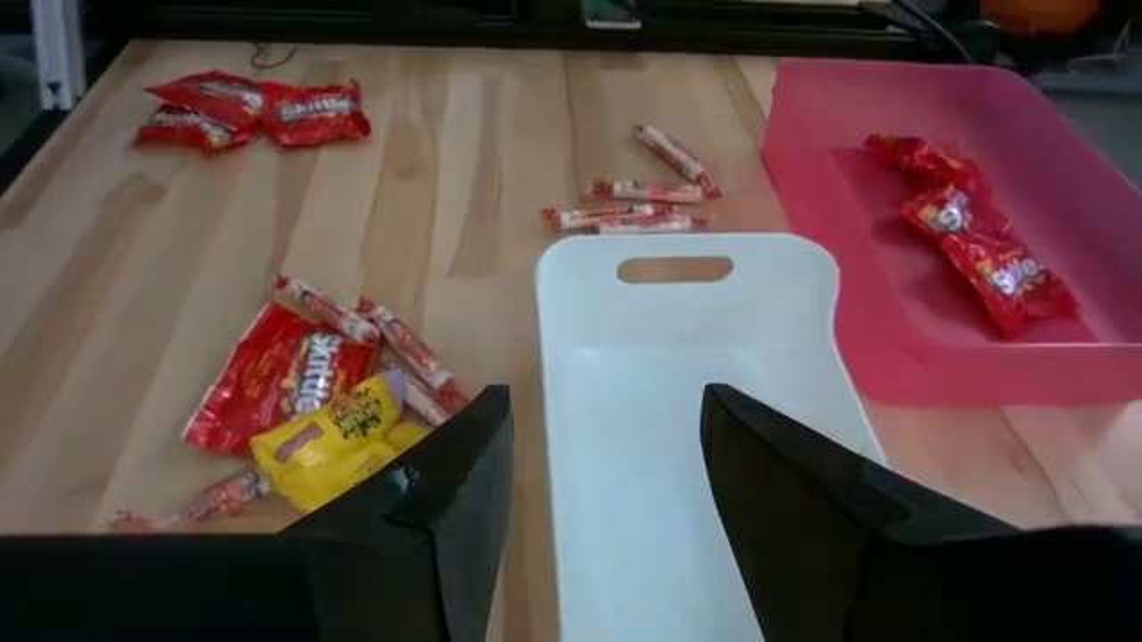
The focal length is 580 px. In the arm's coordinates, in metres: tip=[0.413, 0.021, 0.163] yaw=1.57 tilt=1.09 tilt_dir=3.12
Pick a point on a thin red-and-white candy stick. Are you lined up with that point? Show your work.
Thin red-and-white candy stick: pixel (350, 323)
Going straight down, the gripper lands at: (578, 636)
Offset right in the picture ≈ -0.121 m
Offset up in the picture ≈ 0.143 m
Picture right, in the arm's axes = (cos(yaw), sin(yaw)) = (cos(1.57), sin(1.57)) = (0.001, 1.000)
Picture up, in the arm's axes = (-sin(yaw), cos(yaw)) = (-1.000, 0.001)
Move = offset right * picture right + offset up * picture up = -0.121 * (0.001, 1.000) + 0.143 * (-1.000, 0.001) = (-0.143, -0.121) m
Target = tip + move = (0.413, 0.021) + (-0.143, -0.121) = (0.270, -0.100) m
Distance to move = sqrt((-0.143)^2 + (-0.121)^2) = 0.187 m
Lined up (within 0.02 m)? 0.187 >= 0.02, so no
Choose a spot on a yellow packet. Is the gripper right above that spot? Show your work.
Yellow packet: pixel (311, 484)
Going straight down, the gripper lands at: (578, 636)
Offset right in the picture ≈ -0.114 m
Offset up in the picture ≈ 0.051 m
Picture right, in the arm's axes = (cos(yaw), sin(yaw)) = (cos(1.57), sin(1.57)) = (0.001, 1.000)
Picture up, in the arm's axes = (-sin(yaw), cos(yaw)) = (-1.000, 0.001)
Move = offset right * picture right + offset up * picture up = -0.114 * (0.001, 1.000) + 0.051 * (-1.000, 0.001) = (-0.051, -0.114) m
Target = tip + move = (0.413, 0.021) + (-0.051, -0.114) = (0.362, -0.093) m
Distance to move = sqrt((-0.051)^2 + (-0.114)^2) = 0.125 m
Lined up (within 0.02 m)? 0.125 >= 0.02, so no
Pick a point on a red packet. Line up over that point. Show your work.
Red packet: pixel (314, 116)
Going straight down, the gripper lands at: (578, 636)
Offset right in the picture ≈ -0.194 m
Offset up in the picture ≈ 0.337 m
Picture right, in the arm's axes = (cos(yaw), sin(yaw)) = (cos(1.57), sin(1.57)) = (0.001, 1.000)
Picture up, in the arm's axes = (-sin(yaw), cos(yaw)) = (-1.000, 0.001)
Move = offset right * picture right + offset up * picture up = -0.194 * (0.001, 1.000) + 0.337 * (-1.000, 0.001) = (-0.337, -0.194) m
Target = tip + move = (0.413, 0.021) + (-0.337, -0.194) = (0.076, -0.173) m
Distance to move = sqrt((-0.337)^2 + (-0.194)^2) = 0.389 m
Lined up already (within 0.02 m)? 0.389 >= 0.02, so no
